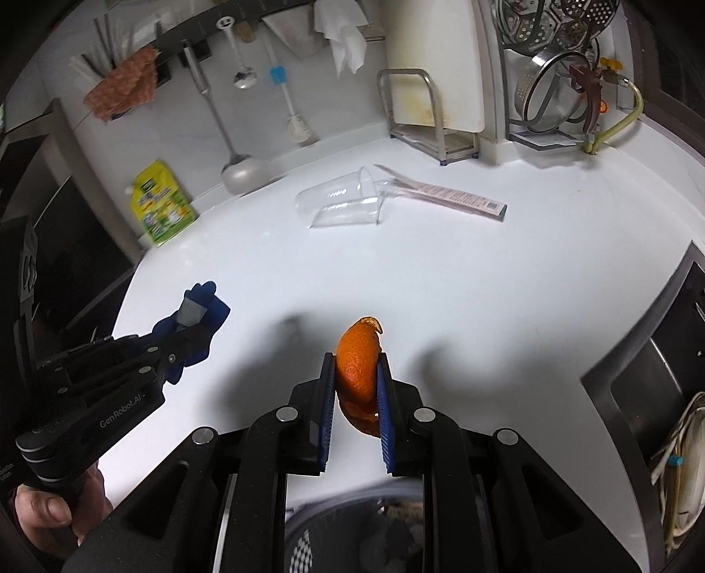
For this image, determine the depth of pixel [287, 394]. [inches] 8.3 in
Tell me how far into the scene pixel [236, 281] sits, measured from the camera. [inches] 12.8 in
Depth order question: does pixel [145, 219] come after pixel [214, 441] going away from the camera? yes
